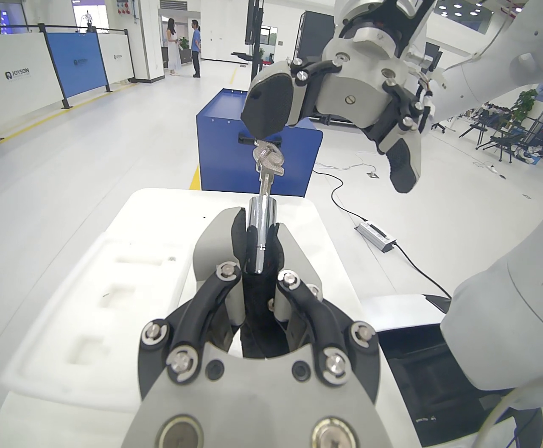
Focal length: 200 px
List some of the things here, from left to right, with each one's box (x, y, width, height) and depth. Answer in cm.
1. white foam tray: [2, 234, 190, 178]; 27.9 cm
2. blue partition panel: [48, 33, 59, 64]; 305.2 cm
3. white partition panel: [98, 33, 36, 51]; 396.2 cm
4. green potted plant: [179, 37, 13, 27]; 576.1 cm
5. blue metal cabinet: [196, 89, 126, 108]; 70.8 cm
6. silver power adapter: [355, 221, 41, 32]; 147.3 cm

